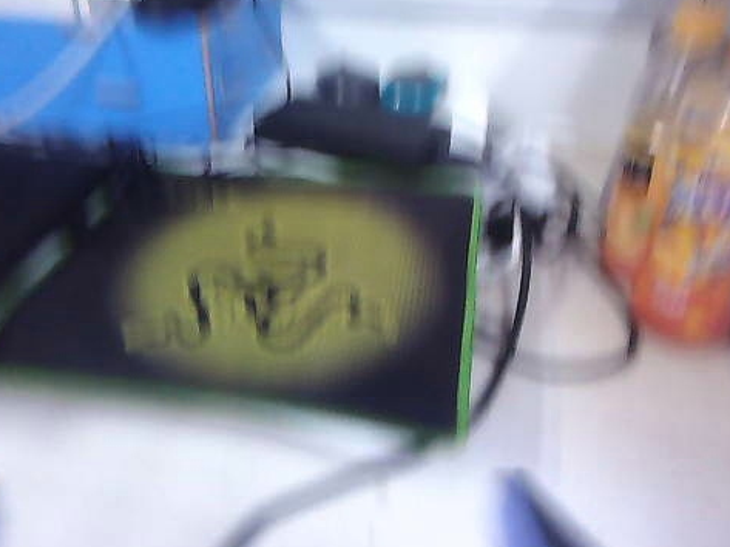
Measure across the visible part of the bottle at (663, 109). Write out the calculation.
Real size: about 20.6 cm
Endpoints: (604, 268), (705, 0)
Apparent size = sqrt((705 - 604)^2 + (268 - 0)^2) = 286 px
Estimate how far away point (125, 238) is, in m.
0.505
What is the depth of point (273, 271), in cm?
46.7
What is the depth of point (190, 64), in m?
0.579
